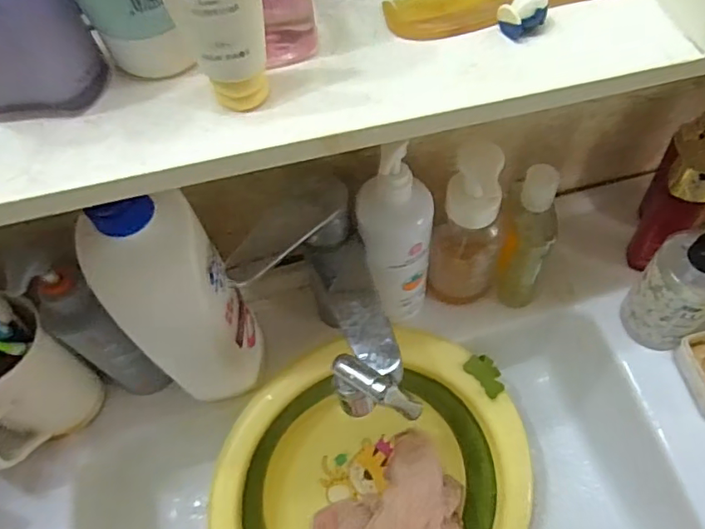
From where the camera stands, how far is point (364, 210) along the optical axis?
0.43 meters

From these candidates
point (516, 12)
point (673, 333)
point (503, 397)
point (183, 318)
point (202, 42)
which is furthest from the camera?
point (503, 397)

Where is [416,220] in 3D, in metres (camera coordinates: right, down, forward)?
(0.053, -0.036, 0.429)

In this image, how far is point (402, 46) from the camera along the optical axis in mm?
297

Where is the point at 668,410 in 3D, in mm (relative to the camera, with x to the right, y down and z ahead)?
(307, 142, 480)

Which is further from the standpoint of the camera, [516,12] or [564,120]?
[564,120]

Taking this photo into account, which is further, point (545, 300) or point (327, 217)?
point (545, 300)

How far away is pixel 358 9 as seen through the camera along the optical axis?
12.34 inches

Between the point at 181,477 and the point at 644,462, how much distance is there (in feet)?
1.61

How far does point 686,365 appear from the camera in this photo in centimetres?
47.2

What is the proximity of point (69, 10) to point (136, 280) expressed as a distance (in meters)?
0.17

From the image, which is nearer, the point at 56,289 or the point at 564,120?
the point at 56,289

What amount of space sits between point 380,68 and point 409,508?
0.30 metres

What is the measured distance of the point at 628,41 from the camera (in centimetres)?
28.8

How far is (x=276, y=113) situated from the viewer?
277 millimetres

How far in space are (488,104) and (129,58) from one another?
0.18 meters

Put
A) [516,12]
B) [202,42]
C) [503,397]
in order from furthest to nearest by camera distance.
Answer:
[503,397] → [516,12] → [202,42]

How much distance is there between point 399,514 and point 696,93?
0.47 meters

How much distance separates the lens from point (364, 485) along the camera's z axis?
1.869ft

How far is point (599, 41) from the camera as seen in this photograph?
288 millimetres

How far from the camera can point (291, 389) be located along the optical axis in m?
0.52

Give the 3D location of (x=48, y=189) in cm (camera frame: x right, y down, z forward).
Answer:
(-13.2, -3.3, 26.8)

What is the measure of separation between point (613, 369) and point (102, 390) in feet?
1.62
